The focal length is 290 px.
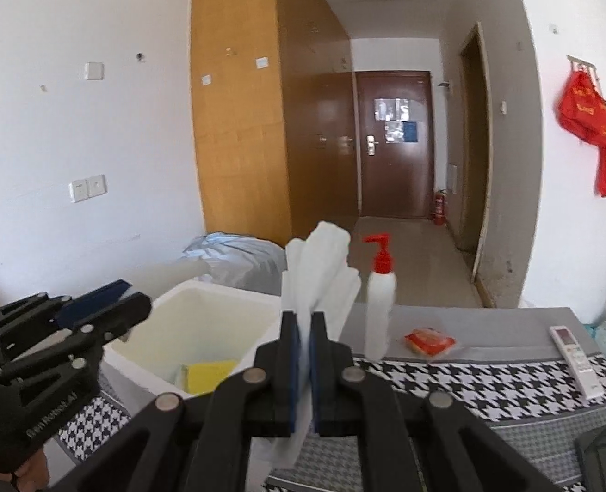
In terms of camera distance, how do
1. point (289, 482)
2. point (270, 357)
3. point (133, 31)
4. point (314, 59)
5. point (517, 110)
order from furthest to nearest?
point (314, 59), point (517, 110), point (133, 31), point (289, 482), point (270, 357)

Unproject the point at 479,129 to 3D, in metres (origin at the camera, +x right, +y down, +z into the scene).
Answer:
(1.611, -1.066, 2.055)

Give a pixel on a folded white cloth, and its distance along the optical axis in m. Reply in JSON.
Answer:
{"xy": [318, 269], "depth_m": 0.130}

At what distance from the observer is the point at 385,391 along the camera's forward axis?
7.0cm

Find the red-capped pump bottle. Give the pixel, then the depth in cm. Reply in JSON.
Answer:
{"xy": [379, 296], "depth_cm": 37.0}

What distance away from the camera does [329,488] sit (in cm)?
21.7

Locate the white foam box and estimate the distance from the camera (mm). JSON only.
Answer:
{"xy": [191, 329], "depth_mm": 339}

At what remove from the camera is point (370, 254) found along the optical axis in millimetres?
2676

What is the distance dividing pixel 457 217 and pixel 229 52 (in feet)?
8.517

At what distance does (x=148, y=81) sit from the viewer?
1.104 metres

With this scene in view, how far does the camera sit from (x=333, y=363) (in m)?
0.085

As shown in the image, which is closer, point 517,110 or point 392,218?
point 517,110

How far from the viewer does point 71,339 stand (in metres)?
0.098

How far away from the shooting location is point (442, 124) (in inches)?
122.15

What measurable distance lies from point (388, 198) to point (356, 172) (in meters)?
0.577

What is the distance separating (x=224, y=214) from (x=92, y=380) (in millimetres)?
1610

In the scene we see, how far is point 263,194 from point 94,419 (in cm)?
134.2

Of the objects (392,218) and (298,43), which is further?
(392,218)

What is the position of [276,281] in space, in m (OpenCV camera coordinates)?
(-0.137, 0.181, 1.449)

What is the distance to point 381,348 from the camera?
1.308 ft
